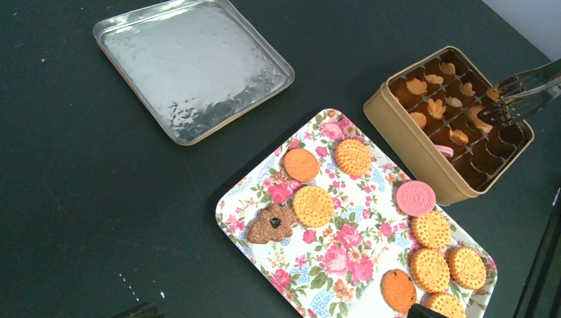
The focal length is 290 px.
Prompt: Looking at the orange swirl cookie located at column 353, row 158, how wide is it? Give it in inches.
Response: 1.9 in

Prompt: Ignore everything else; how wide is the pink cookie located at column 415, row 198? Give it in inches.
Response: 2.0 in

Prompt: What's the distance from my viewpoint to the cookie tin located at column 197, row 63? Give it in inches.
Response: 14.2 in

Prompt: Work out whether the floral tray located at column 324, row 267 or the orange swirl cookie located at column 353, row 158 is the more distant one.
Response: the orange swirl cookie

